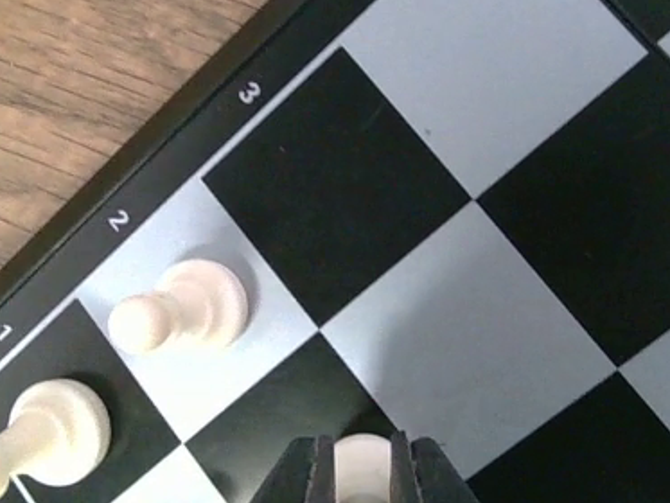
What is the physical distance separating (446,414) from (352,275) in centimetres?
2.5

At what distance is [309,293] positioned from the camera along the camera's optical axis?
0.111m

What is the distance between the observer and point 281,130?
0.364 feet

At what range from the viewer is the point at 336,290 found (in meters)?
0.110

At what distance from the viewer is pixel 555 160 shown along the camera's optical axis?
0.099m

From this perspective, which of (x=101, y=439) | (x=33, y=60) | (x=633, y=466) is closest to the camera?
(x=633, y=466)

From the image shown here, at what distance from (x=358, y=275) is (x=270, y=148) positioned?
0.025 metres

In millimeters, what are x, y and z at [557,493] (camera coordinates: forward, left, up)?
(102, -32, -35)

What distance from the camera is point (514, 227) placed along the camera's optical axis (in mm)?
102

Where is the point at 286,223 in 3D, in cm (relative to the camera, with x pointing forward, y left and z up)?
(11.2, 0.8, 0.4)

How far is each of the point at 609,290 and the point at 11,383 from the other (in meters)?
0.104

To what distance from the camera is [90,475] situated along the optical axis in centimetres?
12.5

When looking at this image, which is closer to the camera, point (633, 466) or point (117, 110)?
point (633, 466)

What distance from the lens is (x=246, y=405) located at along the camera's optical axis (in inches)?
4.54

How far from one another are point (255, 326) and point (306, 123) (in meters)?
0.034

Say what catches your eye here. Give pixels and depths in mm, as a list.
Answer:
- white rook [13, 446]: 109 mm
- white pawn [178, 309]: 101 mm

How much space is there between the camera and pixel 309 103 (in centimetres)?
10.9

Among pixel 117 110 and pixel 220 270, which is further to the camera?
pixel 117 110
